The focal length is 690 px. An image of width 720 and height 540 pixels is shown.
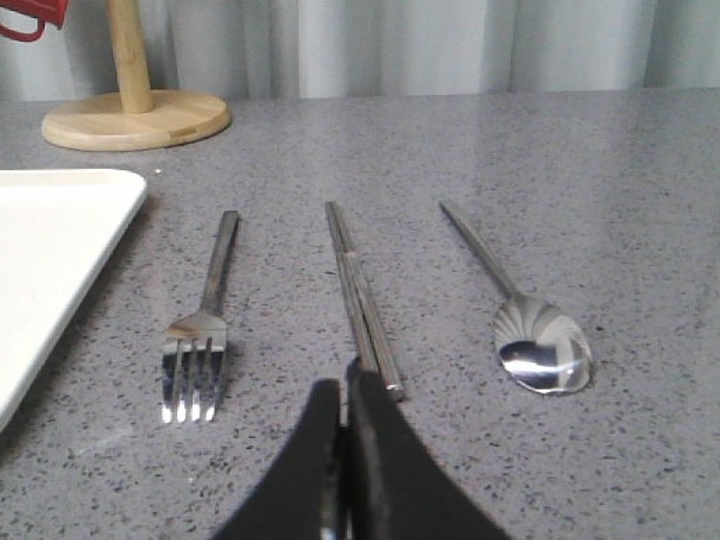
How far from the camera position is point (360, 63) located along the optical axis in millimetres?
642

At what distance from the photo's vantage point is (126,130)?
514mm

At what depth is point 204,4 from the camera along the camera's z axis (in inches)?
23.80

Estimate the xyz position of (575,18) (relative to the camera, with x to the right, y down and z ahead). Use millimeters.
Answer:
(199, -232, 637)

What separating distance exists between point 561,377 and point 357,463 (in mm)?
191

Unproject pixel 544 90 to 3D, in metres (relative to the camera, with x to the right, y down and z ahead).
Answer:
(0.179, -0.175, 0.669)

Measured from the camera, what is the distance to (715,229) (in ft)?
1.273

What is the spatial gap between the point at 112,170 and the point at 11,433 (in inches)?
8.83

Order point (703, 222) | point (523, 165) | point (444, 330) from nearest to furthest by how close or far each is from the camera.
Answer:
point (444, 330) → point (703, 222) → point (523, 165)

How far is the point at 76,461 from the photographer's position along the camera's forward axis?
227 millimetres

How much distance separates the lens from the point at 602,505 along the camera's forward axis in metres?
0.214

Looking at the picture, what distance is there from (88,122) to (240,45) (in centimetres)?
17.0

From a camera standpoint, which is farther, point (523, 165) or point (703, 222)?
point (523, 165)

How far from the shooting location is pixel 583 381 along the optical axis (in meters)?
0.267

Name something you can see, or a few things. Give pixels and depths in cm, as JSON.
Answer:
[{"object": "spoon", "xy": [539, 352], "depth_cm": 26.9}]

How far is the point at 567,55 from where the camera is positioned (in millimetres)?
653

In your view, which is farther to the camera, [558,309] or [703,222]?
[703,222]

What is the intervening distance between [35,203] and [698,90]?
0.590m
